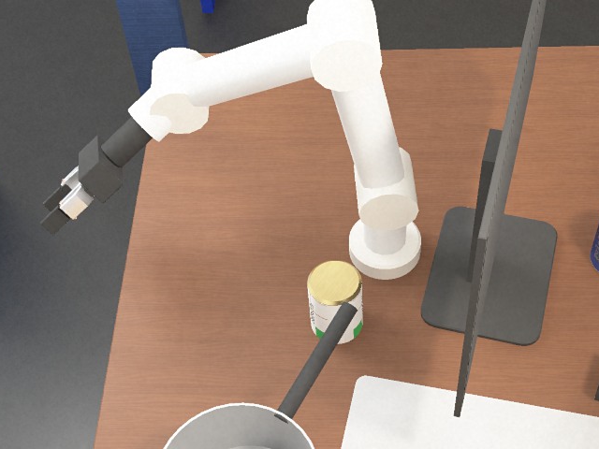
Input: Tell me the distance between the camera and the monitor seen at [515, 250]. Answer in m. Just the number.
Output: 1.49
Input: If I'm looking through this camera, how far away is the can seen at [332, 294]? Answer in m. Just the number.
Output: 1.35
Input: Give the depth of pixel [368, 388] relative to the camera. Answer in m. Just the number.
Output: 1.38
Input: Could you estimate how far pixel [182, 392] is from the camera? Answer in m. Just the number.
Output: 1.39
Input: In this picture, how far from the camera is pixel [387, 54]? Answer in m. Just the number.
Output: 1.78
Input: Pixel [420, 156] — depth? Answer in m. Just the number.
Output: 1.63
